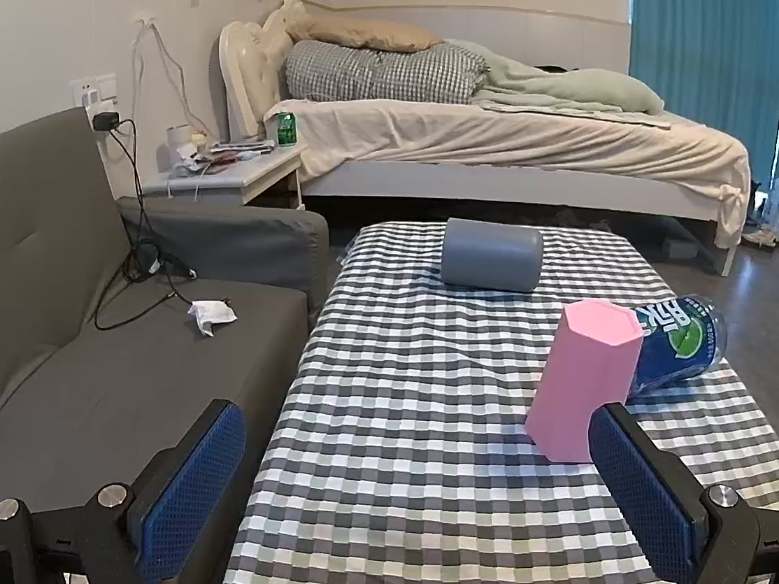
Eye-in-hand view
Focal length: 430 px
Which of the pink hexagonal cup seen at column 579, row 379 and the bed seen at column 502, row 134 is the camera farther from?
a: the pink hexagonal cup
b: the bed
b: the bed
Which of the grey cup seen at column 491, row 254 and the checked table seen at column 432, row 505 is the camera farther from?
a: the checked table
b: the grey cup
b: the grey cup
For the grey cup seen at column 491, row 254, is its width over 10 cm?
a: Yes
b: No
b: No
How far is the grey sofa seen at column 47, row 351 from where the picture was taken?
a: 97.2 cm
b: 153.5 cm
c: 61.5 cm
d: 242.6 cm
c: 61.5 cm
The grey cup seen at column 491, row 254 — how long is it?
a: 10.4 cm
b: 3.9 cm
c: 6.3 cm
a: 10.4 cm
